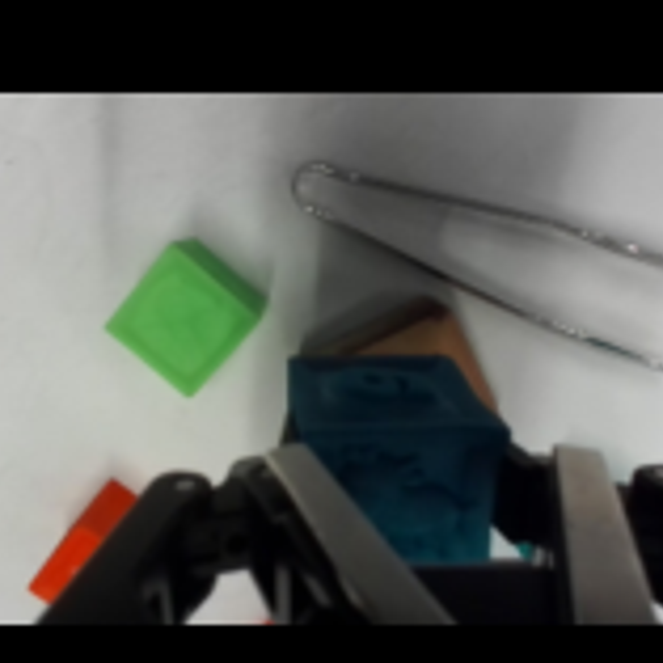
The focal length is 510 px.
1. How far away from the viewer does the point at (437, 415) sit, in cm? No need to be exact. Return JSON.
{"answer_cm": 14}
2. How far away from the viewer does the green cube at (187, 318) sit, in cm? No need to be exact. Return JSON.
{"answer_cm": 24}
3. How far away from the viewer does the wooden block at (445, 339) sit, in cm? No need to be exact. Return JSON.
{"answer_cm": 26}
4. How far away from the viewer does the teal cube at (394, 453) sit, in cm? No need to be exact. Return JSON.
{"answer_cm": 13}
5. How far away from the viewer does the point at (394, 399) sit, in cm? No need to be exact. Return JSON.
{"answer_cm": 15}
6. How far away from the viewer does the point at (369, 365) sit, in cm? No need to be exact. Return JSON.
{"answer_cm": 16}
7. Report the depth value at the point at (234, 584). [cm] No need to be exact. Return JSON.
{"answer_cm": 33}
